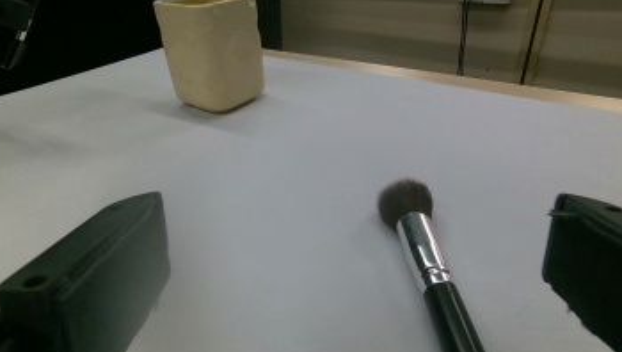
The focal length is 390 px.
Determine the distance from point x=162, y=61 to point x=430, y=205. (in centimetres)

It's about 52 centimetres.

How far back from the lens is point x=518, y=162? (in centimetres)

Estimated at 30 centimetres.

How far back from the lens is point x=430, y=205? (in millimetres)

That's 230 millimetres.

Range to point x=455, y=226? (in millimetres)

239 millimetres from the camera.

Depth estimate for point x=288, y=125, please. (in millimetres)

About 380 millimetres.

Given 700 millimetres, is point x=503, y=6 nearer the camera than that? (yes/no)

No.

